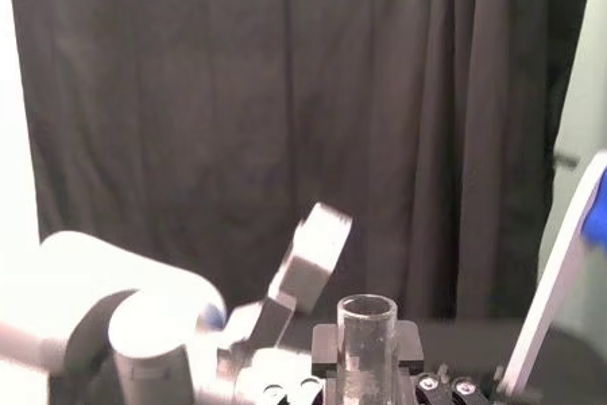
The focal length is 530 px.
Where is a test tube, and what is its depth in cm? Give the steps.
Position in the image: (356, 374)
Edges: (337, 371), (394, 371)
Span in pixels = 394 − 337 = 57 px
Physical span ≈ 1.6 cm
Distance = focal length × physical span / span in pixels = 530 × 1.6 / 57 = 14.9 cm
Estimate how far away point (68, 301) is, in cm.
38.4
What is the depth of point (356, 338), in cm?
14.9
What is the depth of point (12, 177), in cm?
144.5
